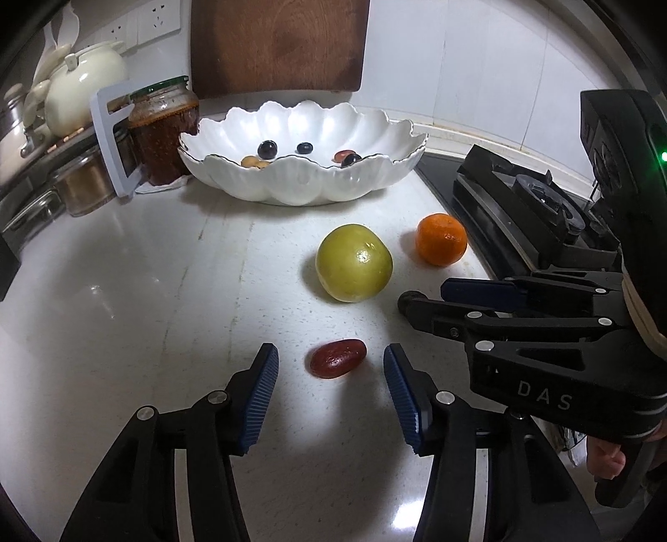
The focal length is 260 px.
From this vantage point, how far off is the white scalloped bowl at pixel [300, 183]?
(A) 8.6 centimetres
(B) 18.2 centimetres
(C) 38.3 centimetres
(B)
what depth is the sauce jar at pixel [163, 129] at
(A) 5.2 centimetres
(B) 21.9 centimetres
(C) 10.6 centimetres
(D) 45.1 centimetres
(B)
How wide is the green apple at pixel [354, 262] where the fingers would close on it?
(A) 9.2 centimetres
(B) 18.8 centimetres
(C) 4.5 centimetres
(C)
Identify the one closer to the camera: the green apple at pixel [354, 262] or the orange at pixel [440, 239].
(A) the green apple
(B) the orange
(A)
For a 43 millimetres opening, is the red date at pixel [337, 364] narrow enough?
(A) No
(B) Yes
(B)
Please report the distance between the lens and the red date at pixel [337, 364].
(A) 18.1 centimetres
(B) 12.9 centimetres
(B)
